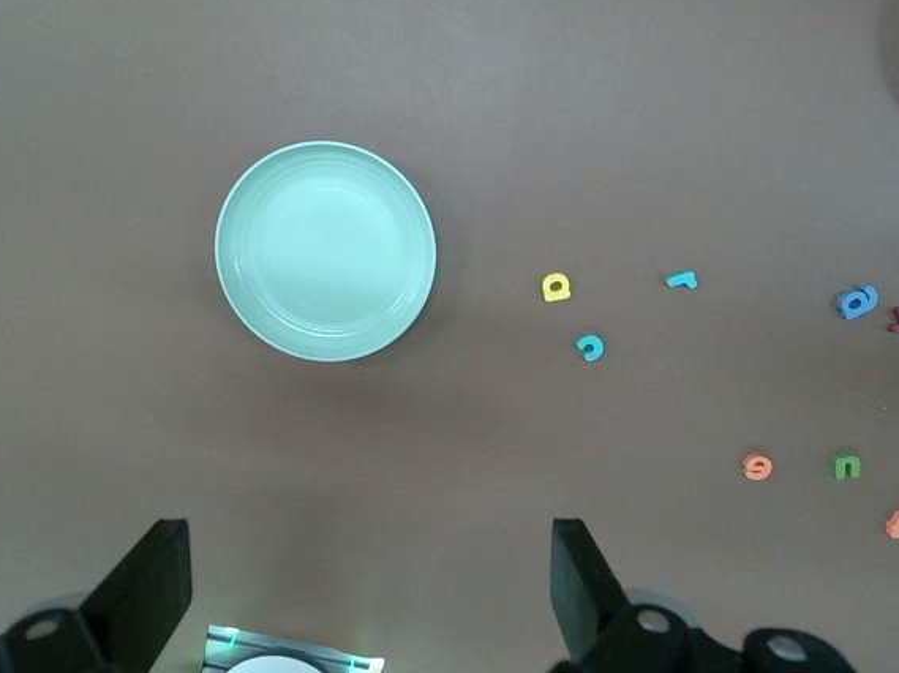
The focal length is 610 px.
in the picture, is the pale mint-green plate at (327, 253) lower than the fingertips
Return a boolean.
False.
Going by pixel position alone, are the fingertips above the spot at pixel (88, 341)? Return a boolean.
False.
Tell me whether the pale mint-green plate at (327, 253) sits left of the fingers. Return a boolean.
True
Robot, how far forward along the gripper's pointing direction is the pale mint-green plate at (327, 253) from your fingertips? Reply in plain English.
In the gripper's forward direction, the gap from the tips to the pale mint-green plate at (327, 253) measures 41.0 cm.
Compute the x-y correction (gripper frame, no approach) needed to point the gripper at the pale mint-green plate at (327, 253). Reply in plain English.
The sideways and vertical offset from the gripper's axis to the pale mint-green plate at (327, 253) is 6.7 cm left and 7.0 cm up.
